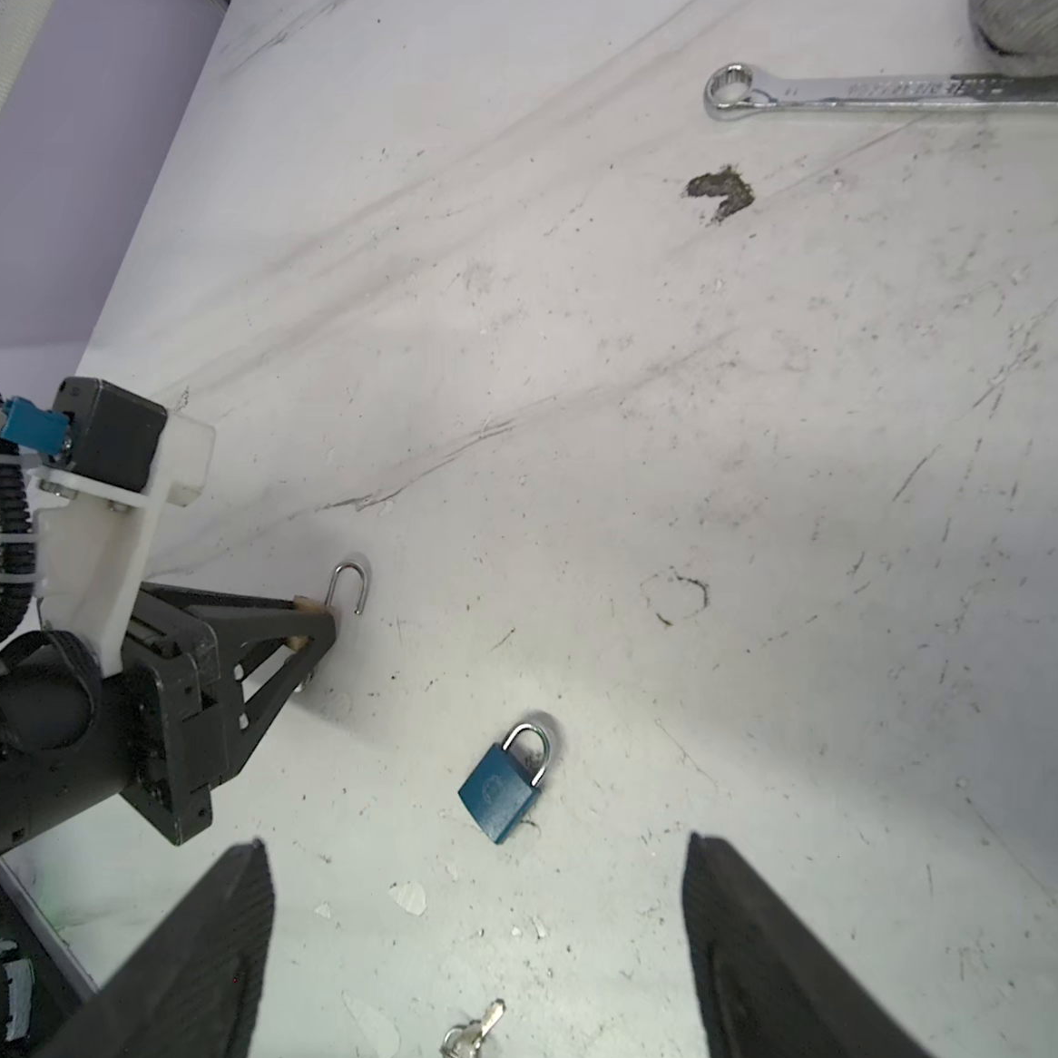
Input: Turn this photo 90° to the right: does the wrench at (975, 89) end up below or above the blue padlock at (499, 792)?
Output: Below.
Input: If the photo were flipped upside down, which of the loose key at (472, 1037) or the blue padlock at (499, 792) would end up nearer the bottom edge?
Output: The blue padlock.
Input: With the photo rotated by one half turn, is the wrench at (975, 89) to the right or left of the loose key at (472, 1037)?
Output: Left.
